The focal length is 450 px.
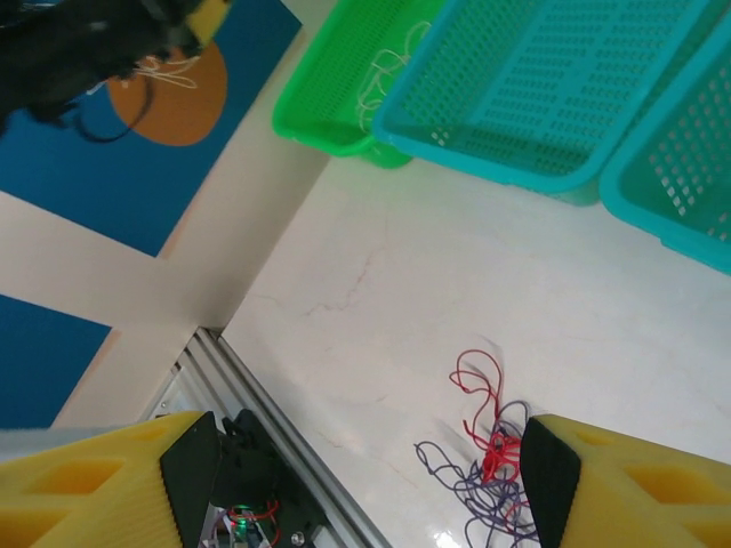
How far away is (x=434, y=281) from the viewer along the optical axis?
49.8 centimetres

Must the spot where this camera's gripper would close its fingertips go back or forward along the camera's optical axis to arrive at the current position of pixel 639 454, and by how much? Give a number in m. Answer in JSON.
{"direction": "back", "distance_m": 0.022}

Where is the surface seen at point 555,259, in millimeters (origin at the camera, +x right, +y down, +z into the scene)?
(181, -14, 422)

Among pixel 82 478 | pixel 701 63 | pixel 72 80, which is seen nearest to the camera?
pixel 82 478

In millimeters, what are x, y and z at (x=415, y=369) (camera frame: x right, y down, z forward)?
(54, 100, 470)

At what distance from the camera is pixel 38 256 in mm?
568

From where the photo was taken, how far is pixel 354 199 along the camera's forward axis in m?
0.635

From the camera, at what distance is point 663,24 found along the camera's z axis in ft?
1.441

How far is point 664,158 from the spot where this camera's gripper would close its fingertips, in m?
0.332

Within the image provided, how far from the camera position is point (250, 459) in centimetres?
48.3

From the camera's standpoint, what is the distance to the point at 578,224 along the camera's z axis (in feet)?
1.380

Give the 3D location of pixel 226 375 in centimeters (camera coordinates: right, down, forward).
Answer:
(-20.0, 14.8, 65.7)

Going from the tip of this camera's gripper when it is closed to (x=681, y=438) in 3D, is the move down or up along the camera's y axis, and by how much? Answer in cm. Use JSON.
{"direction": "down", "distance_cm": 8.4}

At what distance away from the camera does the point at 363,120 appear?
2.217 feet

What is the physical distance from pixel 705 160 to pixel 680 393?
0.579 ft

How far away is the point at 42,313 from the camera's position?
59.6 centimetres

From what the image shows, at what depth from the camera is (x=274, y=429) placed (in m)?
0.555

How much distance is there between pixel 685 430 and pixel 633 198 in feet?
0.556

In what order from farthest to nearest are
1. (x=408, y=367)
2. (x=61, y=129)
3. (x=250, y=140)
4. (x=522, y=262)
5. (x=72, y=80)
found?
(x=250, y=140), (x=61, y=129), (x=408, y=367), (x=522, y=262), (x=72, y=80)

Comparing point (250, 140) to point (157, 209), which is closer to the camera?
point (157, 209)

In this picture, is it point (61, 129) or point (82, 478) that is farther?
point (61, 129)

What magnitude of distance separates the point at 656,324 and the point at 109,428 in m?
0.748

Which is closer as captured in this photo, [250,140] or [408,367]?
[408,367]

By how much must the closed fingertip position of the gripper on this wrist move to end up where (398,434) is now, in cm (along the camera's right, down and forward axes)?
(3.4, 12.9, 35.9)

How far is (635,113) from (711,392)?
8.07 inches

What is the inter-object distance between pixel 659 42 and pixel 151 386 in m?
0.821
